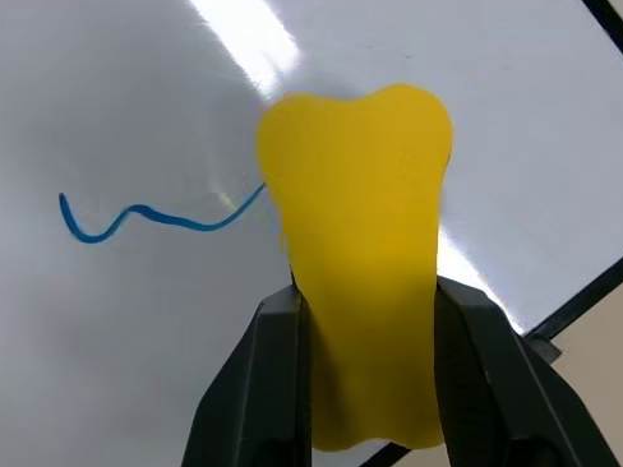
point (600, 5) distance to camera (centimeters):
12.5
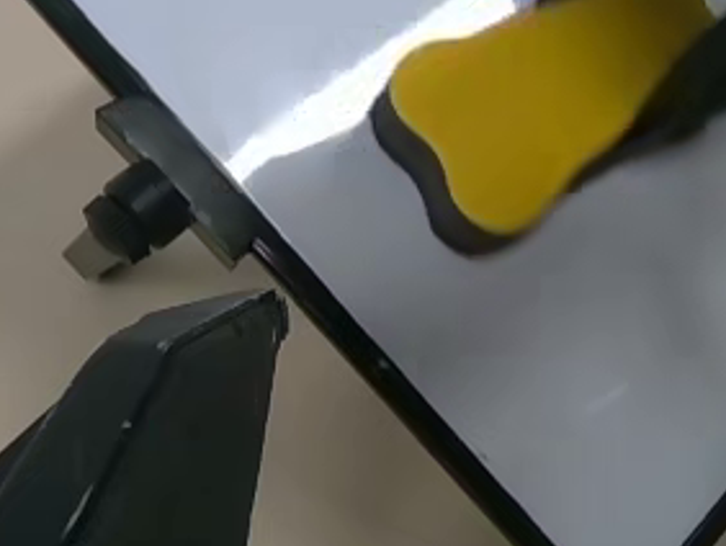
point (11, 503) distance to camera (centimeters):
6.8
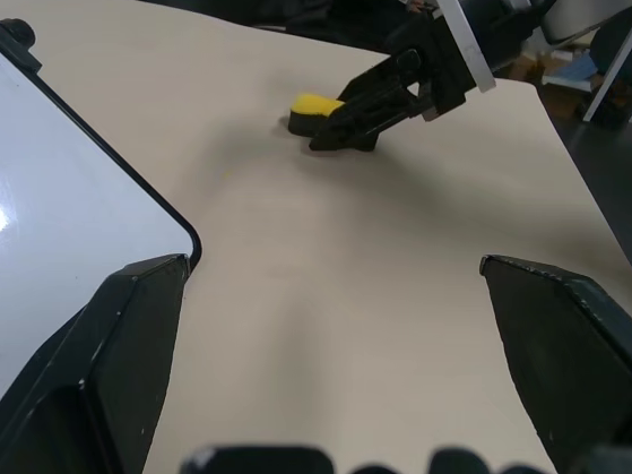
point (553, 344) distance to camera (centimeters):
7.6
